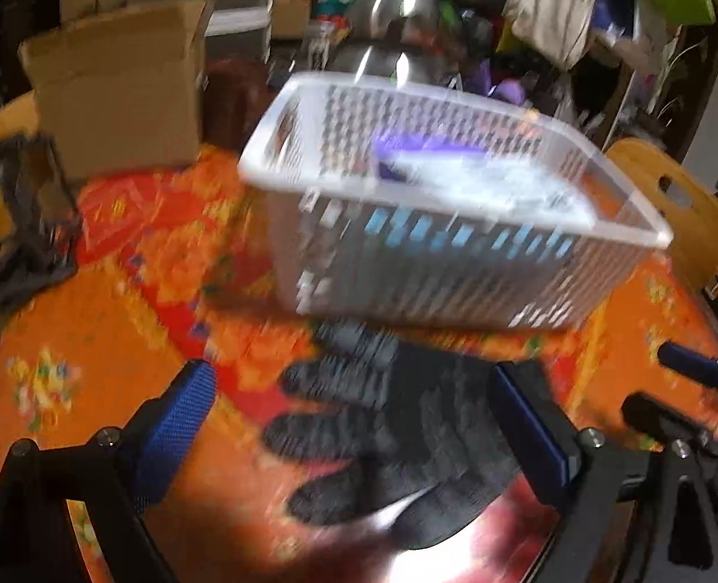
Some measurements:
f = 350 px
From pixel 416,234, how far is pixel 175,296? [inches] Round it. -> 7
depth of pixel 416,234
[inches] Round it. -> 7
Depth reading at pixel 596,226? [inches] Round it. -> 7
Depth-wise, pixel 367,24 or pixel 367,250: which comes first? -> pixel 367,250
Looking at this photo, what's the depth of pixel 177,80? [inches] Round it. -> 11
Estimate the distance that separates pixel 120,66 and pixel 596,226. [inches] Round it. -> 17
